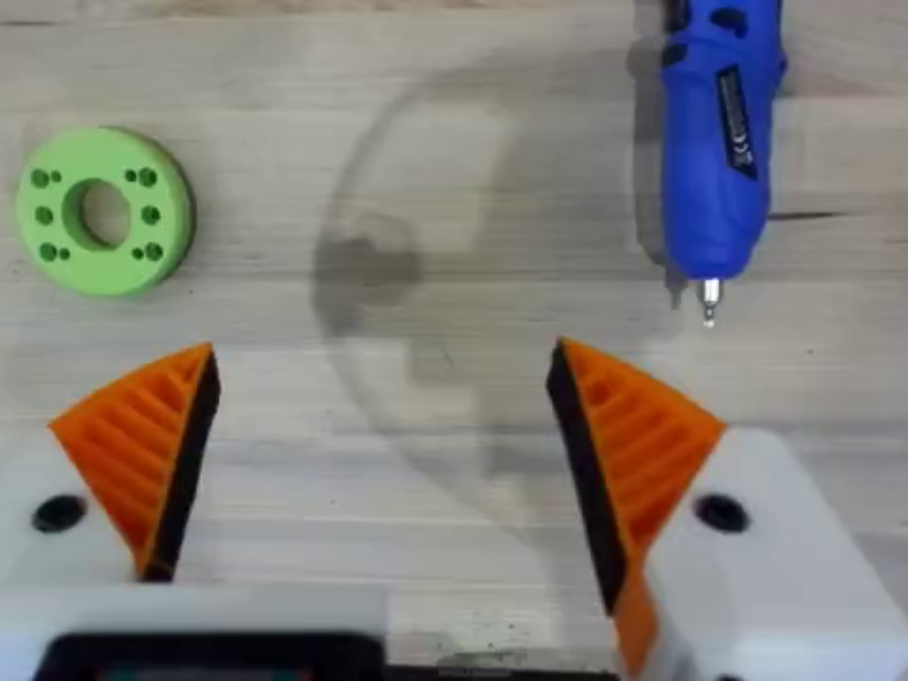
width of the green disc at (x=95, y=154) in scene: 90 mm
the blue electric screwdriver at (x=723, y=57) depth estimate: 304 mm
the green disc at (x=95, y=154) range from camera: 353 mm
